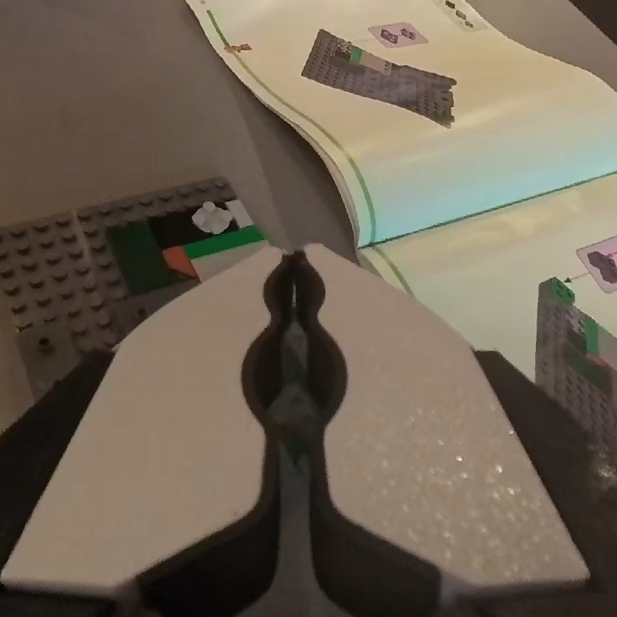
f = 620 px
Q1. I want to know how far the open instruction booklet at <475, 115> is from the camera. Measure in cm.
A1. 28.4

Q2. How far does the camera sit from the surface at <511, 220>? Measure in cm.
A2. 27.7

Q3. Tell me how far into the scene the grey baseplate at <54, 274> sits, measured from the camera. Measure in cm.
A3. 21.6

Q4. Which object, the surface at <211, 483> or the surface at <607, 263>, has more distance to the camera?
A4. surface at <607, 263>

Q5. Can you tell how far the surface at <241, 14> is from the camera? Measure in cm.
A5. 33.1

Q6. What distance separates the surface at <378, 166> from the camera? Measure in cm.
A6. 25.2

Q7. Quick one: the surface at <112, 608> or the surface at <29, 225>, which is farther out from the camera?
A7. surface at <29, 225>

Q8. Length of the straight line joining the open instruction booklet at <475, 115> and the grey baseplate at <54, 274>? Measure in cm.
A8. 19.6

